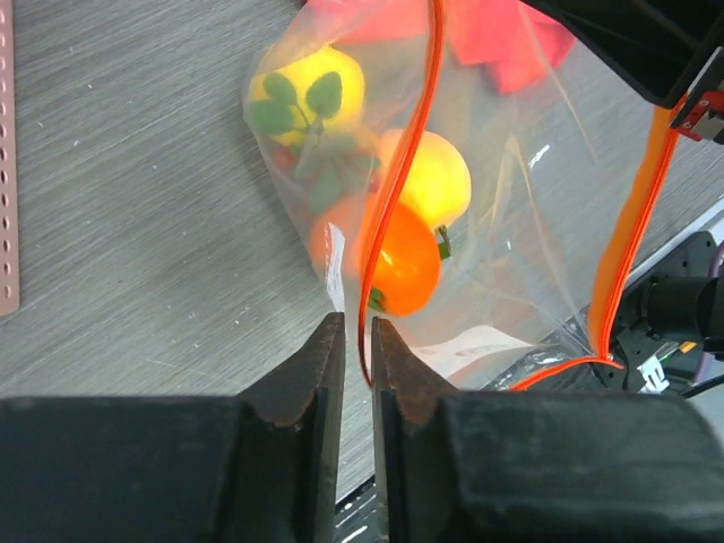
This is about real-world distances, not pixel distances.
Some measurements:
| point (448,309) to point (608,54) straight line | 264 millimetres |
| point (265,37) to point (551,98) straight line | 270 millimetres |
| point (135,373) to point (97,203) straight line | 127 millimetres |
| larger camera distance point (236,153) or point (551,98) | Point (551,98) |
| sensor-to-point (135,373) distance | 324 millimetres |
